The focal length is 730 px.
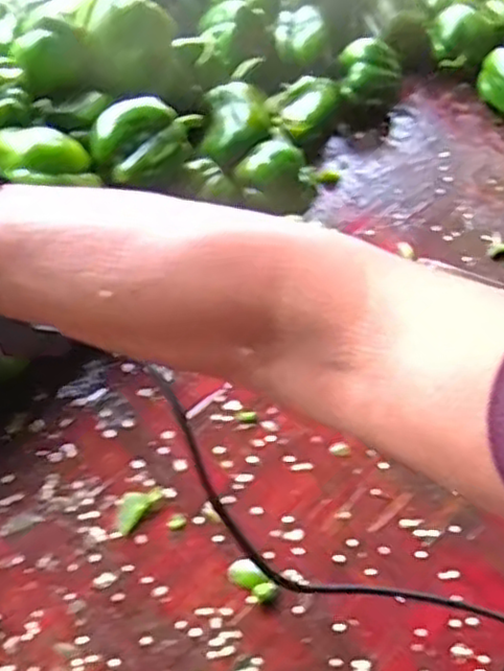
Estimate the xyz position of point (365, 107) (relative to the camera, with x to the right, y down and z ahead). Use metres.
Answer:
(0.127, -0.254, 0.814)

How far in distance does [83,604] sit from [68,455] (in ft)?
0.383

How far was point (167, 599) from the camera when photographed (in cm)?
50.9

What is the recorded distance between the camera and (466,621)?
499 millimetres

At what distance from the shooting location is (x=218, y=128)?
0.716m

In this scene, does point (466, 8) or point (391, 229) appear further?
point (466, 8)

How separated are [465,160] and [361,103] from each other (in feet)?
0.433

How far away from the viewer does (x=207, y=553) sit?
52.8cm

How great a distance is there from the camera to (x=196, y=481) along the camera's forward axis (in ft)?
1.831

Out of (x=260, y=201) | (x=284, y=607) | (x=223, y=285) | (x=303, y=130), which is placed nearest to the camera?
(x=223, y=285)

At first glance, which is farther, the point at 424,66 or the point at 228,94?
the point at 424,66

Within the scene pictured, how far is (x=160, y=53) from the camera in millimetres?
698

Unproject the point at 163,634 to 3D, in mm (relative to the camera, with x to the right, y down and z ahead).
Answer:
(-59, 203, 494)

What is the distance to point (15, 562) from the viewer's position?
51.9 centimetres

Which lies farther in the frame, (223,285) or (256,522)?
(256,522)

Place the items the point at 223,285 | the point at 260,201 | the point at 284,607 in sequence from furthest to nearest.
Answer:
the point at 260,201, the point at 284,607, the point at 223,285

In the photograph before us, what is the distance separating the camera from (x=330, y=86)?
776mm

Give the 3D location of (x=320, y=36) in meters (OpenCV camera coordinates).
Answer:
(0.075, -0.322, 0.791)

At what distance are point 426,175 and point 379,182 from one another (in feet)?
0.173

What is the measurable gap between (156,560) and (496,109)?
0.619 metres

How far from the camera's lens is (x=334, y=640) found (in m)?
0.491

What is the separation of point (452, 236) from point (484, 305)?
1.591ft

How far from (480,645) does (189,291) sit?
357mm
